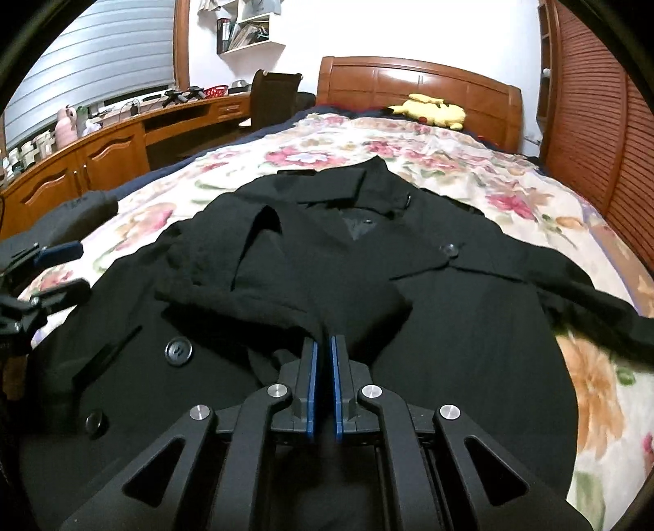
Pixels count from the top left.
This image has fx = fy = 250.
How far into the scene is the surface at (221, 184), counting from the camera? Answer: 45.4 cm
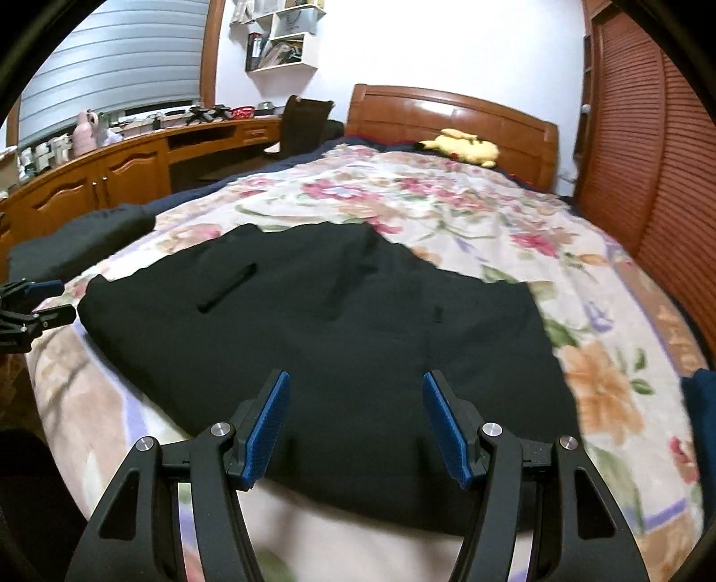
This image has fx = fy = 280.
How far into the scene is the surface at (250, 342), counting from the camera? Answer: 19.4 cm
